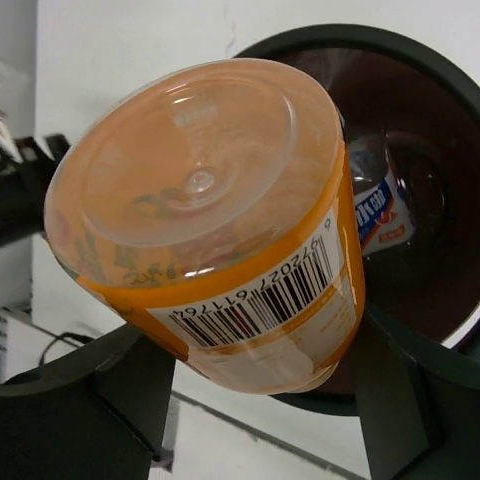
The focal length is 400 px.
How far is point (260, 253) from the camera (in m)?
0.074
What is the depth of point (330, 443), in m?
0.489
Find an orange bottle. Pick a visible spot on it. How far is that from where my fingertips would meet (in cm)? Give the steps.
Where the fingertips would meet: pixel (261, 302), depth ~ 14.9 cm
Orange bottle: pixel (200, 214), depth ~ 8.3 cm
Ahead = object depth - fingertip depth = 8.3 - 14.9 = -6.6 cm
Right of the fingertips ~ -1.2 cm
Down from the fingertips ~ -2.8 cm
Total distance = sqrt(ahead**2 + right**2 + down**2) = sqrt((-6.6)**2 + (-1.2)**2 + (-2.8)**2) = 7.3 cm
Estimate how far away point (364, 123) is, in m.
0.268
